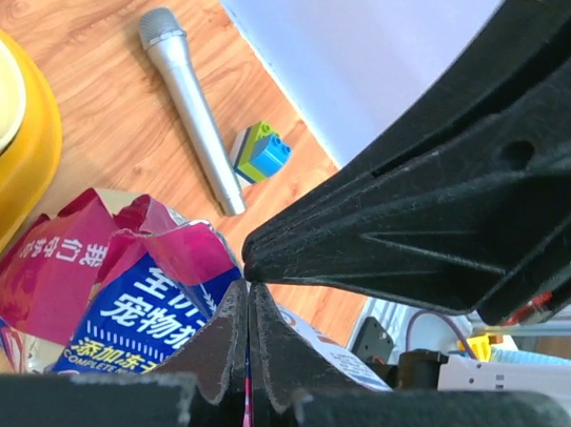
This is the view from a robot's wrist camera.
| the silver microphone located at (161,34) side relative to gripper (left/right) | left |
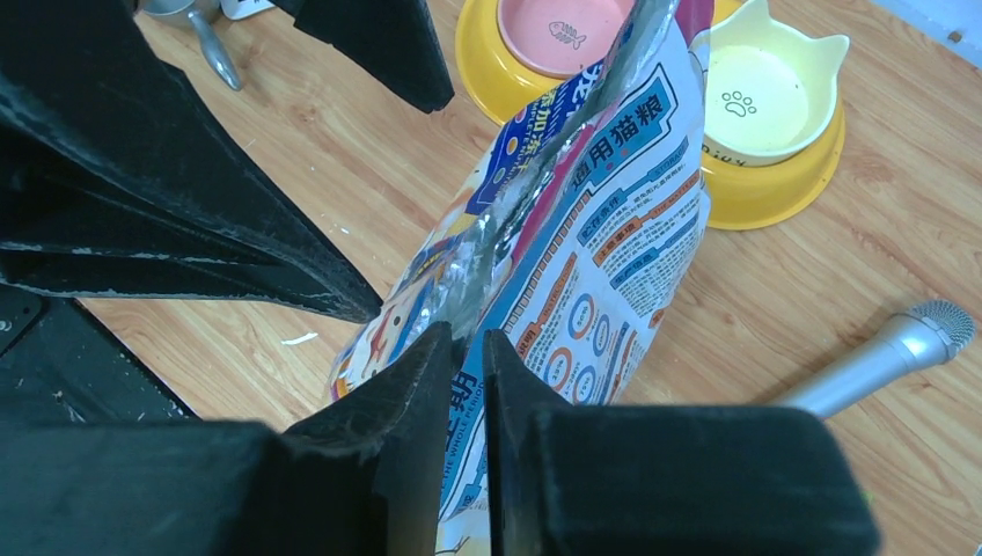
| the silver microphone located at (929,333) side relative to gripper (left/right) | right |
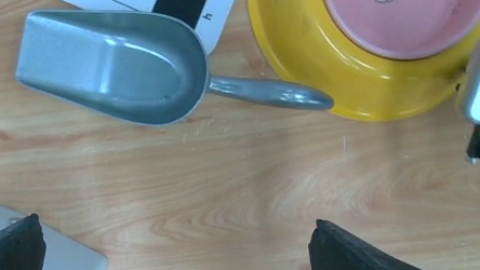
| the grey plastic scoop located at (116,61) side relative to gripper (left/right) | left |
